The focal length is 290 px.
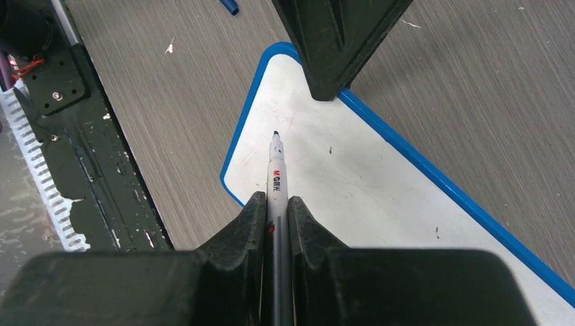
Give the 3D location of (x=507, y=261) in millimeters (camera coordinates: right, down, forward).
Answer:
(128, 54, 166)

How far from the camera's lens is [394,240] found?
0.694 feet

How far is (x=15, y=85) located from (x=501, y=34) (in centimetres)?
60.3

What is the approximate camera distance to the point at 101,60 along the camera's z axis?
0.373 meters

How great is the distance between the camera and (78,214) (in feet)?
1.208

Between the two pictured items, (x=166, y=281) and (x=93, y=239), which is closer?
(x=166, y=281)

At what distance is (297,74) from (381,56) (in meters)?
0.211

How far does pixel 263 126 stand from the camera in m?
0.230

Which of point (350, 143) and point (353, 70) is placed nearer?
point (353, 70)

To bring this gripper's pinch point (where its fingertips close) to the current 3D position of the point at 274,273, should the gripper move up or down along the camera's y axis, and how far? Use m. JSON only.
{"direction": "down", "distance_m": 0.019}

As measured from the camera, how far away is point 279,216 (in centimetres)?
12.3

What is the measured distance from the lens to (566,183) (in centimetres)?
32.7

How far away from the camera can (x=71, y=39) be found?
1.229 feet

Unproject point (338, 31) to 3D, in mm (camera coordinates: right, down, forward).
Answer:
(24, -60, 130)

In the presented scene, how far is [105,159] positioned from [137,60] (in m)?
0.133

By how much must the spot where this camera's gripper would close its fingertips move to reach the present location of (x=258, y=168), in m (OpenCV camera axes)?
(-0.020, -0.016, 0.121)

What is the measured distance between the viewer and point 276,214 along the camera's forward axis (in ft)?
0.405

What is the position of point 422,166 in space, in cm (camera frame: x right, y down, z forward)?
(7.7, 0.0, 16.4)

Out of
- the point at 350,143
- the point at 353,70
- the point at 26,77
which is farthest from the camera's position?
the point at 26,77

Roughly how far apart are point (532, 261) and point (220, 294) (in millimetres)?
185

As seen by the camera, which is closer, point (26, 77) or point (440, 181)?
point (440, 181)

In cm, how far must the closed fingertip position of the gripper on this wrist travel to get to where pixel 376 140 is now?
7.0

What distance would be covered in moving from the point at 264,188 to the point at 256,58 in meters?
0.169

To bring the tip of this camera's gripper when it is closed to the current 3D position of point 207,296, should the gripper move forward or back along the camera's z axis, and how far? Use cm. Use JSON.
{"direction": "back", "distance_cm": 10.5}

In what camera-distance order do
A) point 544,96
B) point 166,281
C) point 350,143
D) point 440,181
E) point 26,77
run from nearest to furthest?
point 166,281, point 440,181, point 350,143, point 544,96, point 26,77

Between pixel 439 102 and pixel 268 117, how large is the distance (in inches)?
9.04

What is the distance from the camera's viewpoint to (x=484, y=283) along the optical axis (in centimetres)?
3.2
